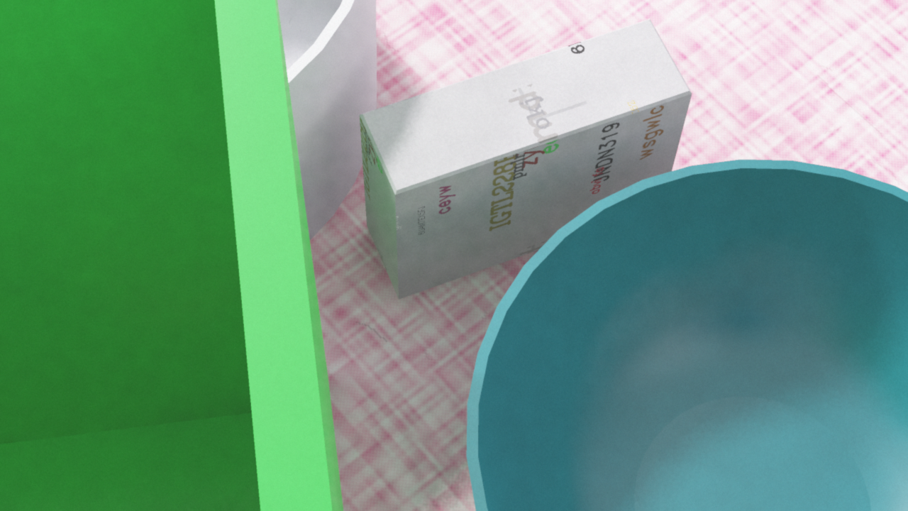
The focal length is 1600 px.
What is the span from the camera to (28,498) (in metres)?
0.471

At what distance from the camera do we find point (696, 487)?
47.4cm

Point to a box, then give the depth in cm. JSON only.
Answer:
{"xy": [516, 153], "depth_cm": 45.4}

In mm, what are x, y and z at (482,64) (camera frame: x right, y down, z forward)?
(10, -65, 549)

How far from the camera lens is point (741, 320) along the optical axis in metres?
0.489

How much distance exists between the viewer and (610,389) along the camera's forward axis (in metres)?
0.480

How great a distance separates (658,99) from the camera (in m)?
0.463

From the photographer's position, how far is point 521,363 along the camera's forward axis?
0.453m

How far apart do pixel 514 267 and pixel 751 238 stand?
0.077 m

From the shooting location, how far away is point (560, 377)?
1.537ft

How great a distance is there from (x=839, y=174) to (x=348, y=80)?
145 millimetres

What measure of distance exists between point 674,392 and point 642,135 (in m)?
0.079

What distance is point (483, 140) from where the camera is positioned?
455mm

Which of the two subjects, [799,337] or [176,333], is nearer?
[176,333]

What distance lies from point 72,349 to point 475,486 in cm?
11.4

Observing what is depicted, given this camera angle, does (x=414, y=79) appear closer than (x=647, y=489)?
No

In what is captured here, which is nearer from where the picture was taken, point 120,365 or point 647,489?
point 120,365

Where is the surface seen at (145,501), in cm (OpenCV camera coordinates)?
(-9.0, 7.2, 47.1)
